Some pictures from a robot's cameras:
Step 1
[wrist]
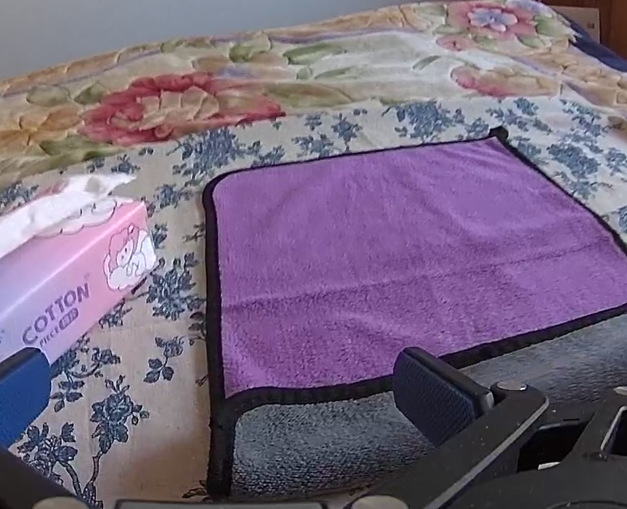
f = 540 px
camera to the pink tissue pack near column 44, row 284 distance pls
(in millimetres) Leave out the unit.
255
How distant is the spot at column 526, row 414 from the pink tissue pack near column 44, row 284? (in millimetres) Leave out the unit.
242
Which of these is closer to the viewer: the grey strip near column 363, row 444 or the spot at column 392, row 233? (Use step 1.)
grey strip near column 363, row 444
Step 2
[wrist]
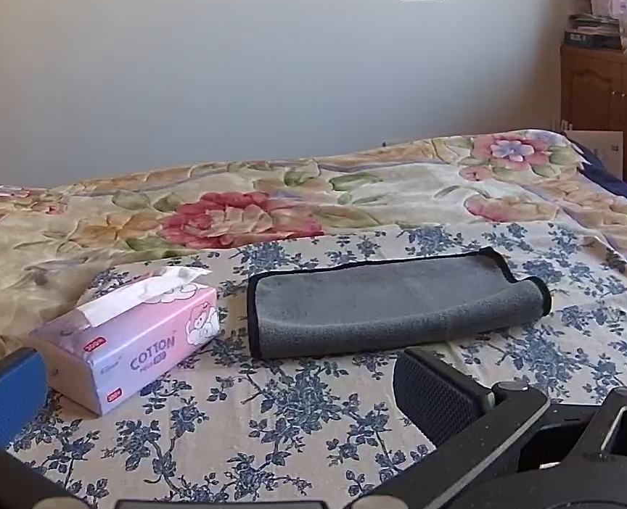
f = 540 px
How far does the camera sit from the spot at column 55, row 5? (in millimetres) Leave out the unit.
1522
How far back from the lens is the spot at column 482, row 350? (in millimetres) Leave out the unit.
470
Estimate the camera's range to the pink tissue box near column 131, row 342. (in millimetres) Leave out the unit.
409
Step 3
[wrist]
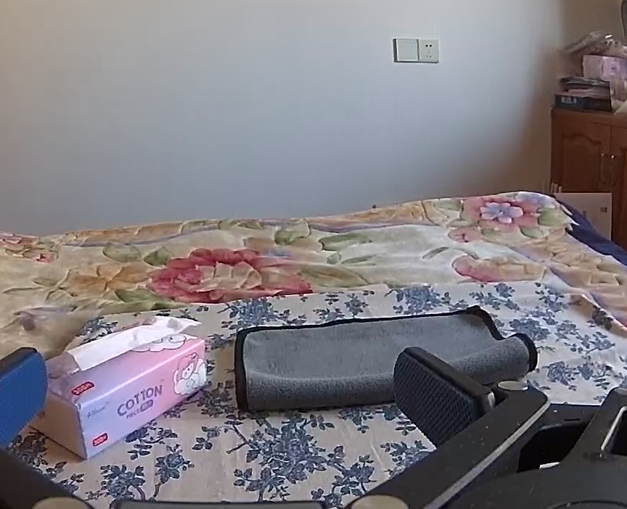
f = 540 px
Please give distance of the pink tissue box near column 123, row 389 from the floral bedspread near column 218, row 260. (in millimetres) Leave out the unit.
555
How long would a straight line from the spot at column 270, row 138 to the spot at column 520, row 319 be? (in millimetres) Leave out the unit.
1325
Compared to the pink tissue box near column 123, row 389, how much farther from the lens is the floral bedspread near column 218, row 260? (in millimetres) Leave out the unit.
546
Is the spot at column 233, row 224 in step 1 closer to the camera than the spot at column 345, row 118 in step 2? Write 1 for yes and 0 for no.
1
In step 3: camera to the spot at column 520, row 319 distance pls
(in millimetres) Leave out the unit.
647
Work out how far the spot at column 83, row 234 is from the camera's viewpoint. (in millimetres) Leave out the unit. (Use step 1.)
282
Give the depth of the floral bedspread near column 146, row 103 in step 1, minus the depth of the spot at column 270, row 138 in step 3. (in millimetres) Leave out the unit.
-1119
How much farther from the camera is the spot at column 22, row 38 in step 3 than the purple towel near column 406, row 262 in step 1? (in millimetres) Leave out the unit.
1217
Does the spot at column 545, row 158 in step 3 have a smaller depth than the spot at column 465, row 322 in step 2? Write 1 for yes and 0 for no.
0
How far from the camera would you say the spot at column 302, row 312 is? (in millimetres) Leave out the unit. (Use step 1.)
305
